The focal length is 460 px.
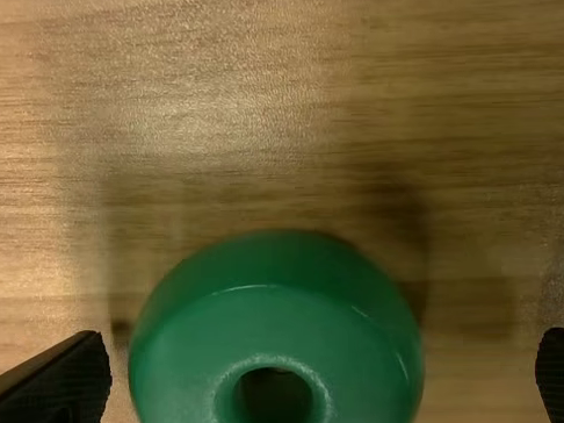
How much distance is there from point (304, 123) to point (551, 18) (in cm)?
4.7

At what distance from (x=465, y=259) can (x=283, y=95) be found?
0.161 ft

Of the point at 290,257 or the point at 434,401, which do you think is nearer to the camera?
the point at 290,257

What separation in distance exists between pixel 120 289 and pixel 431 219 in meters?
0.066

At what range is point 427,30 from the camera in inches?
2.99

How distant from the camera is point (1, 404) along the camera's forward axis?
0.066m

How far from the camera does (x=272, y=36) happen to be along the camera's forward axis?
0.258 ft

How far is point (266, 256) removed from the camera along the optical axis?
81 millimetres

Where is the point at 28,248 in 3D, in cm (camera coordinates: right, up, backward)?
(-5.2, -0.7, -9.7)

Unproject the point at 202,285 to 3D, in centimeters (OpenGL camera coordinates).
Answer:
(-1.3, -1.2, -7.9)

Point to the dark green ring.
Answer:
(200,361)

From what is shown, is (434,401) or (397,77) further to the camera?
(434,401)

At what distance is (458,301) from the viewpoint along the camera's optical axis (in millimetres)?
94

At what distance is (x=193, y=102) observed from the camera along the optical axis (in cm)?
8.4

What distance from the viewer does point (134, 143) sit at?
3.44 inches

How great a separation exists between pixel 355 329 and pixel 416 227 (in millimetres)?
26

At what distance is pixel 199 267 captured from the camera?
84 mm
